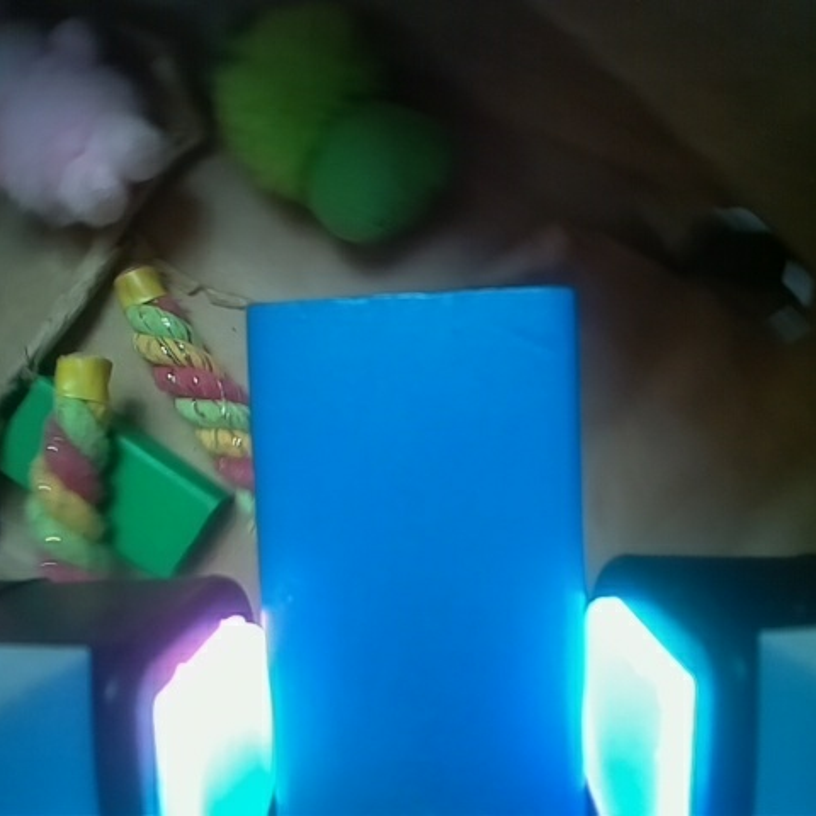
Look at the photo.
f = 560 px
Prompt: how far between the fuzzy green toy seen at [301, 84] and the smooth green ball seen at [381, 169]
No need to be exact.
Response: They're about 0.03 m apart.

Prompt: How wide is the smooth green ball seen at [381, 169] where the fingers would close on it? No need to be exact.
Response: Something like 0.03 m.

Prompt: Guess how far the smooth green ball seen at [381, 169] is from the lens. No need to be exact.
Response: The depth is 0.14 m.

